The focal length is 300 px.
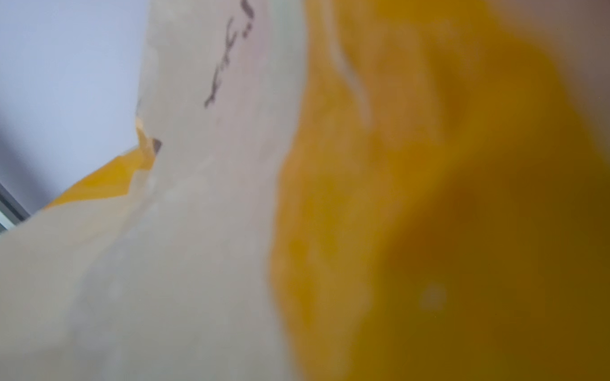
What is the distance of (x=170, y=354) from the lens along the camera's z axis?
0.083m

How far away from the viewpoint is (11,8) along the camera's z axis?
0.299m

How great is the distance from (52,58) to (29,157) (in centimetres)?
13.5

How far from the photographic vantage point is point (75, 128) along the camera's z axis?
15.34 inches

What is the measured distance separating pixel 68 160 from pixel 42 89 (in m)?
0.094

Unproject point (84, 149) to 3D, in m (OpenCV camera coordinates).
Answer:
(-0.266, -0.049, 0.414)

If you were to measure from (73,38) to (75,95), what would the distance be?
0.204 ft

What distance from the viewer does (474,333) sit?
0.072 m

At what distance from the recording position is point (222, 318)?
0.296ft

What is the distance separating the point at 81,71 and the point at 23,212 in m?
0.220

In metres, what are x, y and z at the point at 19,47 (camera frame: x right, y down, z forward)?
(-0.265, -0.127, 0.321)

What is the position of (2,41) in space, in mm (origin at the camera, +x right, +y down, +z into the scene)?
(-273, -129, 316)

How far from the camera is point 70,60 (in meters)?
0.338

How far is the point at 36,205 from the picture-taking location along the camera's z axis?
1.510 ft

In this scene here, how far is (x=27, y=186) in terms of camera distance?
1.435 ft

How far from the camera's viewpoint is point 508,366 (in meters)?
0.066
